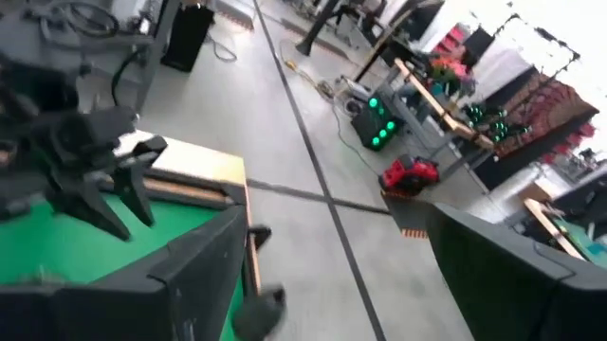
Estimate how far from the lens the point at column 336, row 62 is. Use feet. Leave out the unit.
15.5

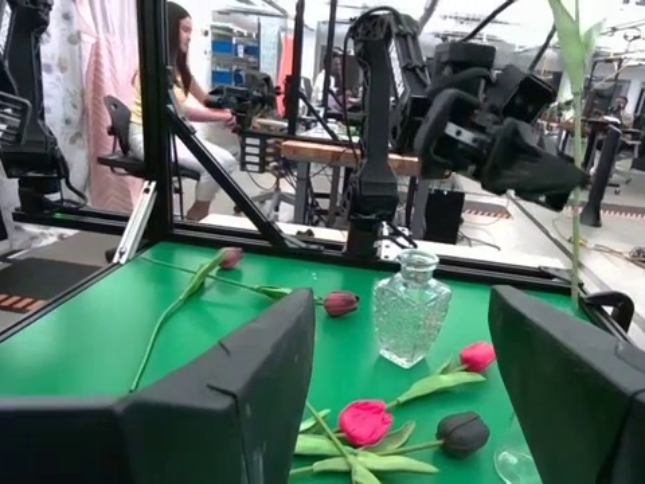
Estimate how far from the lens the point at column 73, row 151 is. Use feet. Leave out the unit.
9.6

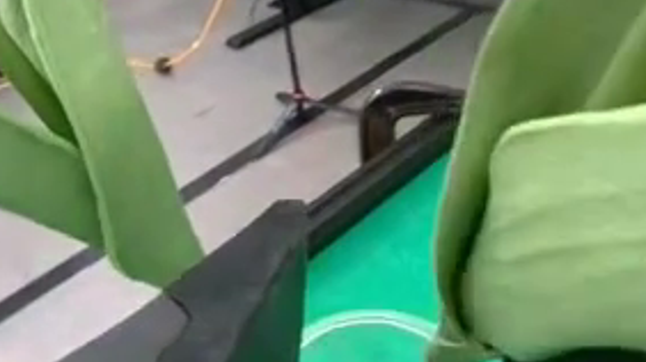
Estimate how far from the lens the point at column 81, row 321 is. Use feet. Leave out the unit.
5.5

